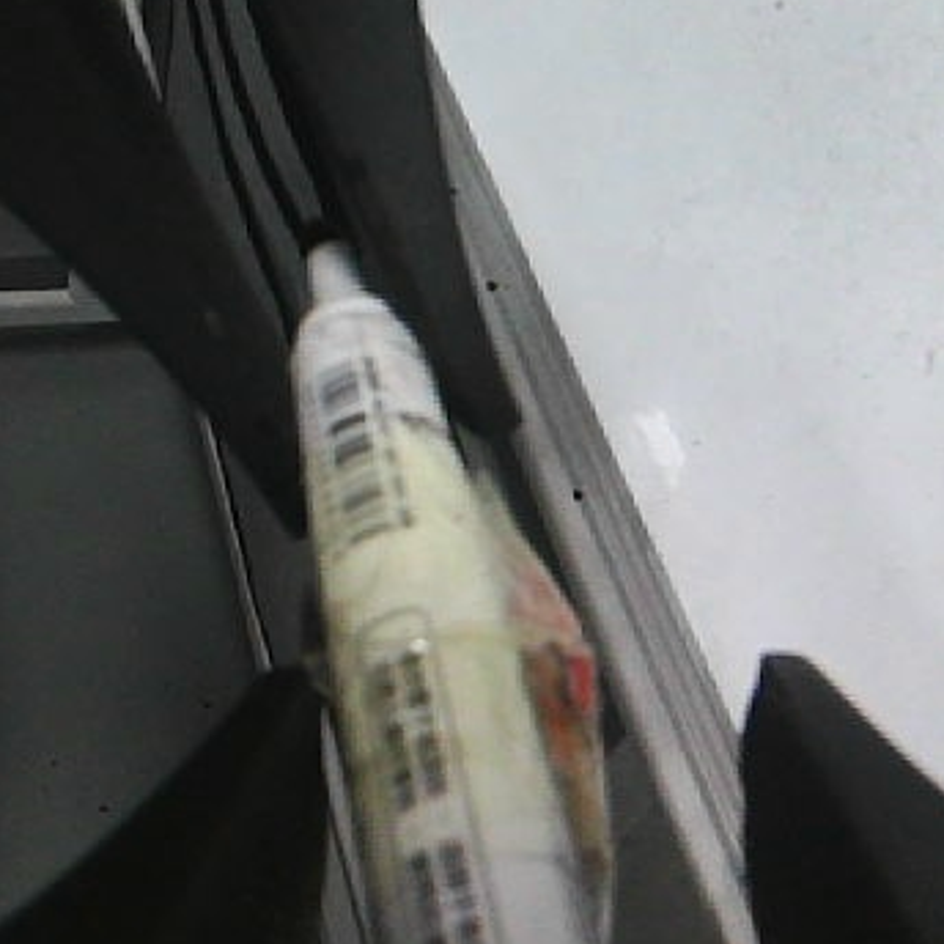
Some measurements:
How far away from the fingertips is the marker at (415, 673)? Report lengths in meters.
0.028
